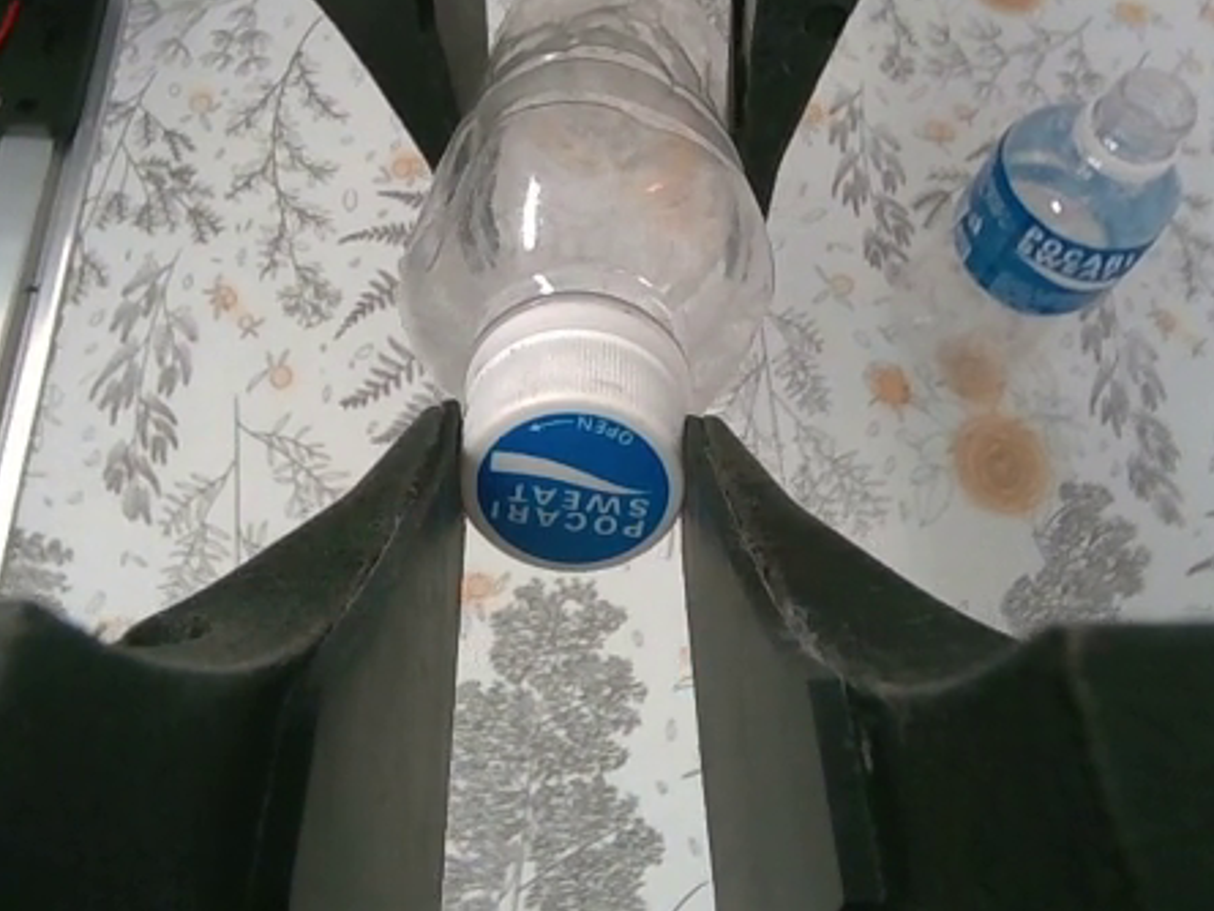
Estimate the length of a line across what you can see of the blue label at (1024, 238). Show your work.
True size: about 5.5 cm
Opposite edges: (967, 200), (1103, 291)
Apparent size = sqrt((1103 - 967)^2 + (291 - 200)^2) = 164 px
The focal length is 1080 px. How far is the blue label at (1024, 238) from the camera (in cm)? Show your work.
Distance = focal length * true size / apparent size = 1080 * 5.5 / 164 = 36.2 cm
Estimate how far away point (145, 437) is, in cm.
40.5
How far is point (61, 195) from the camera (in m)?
0.446
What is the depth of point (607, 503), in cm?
13.7
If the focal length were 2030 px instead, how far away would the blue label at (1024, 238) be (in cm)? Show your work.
Distance = focal length * true size / apparent size = 2030 * 5.5 / 164 = 68.1 cm
